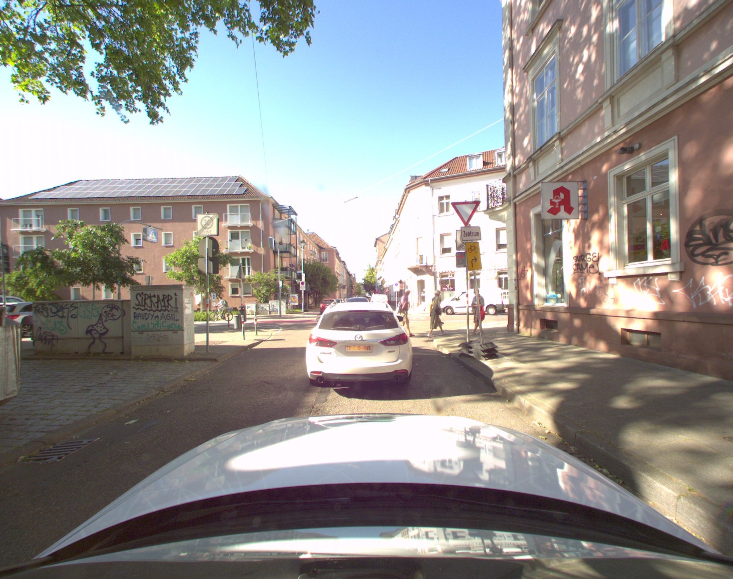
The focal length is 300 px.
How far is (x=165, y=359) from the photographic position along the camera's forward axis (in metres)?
7.73

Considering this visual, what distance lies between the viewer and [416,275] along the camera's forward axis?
30.1m

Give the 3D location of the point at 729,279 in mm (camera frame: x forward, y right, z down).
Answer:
(4151, 4924, -128)

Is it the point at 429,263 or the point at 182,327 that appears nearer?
the point at 182,327

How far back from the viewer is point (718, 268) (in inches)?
169

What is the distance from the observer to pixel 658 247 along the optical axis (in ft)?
17.2

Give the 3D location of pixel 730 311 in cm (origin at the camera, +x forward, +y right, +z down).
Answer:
(415, 494, 29)

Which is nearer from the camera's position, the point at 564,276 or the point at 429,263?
the point at 564,276

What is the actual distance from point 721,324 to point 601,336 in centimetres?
219

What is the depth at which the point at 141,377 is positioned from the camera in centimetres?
616

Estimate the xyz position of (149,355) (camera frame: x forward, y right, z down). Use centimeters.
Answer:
(801, -574, 172)

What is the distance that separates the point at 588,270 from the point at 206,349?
10167 millimetres

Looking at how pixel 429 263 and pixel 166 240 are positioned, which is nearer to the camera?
pixel 429 263

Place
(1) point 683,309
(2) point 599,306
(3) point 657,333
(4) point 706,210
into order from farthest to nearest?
(2) point 599,306, (3) point 657,333, (1) point 683,309, (4) point 706,210

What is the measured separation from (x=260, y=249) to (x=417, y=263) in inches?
656

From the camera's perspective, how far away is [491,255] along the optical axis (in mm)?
26668

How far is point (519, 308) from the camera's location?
9.73m

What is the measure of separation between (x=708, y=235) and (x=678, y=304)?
1.08 metres

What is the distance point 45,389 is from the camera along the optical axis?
17.3ft

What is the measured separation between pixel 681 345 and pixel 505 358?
2.67 m

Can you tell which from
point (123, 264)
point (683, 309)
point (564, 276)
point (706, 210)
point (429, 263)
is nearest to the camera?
point (706, 210)

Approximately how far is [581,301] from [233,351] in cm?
897

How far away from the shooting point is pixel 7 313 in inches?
159
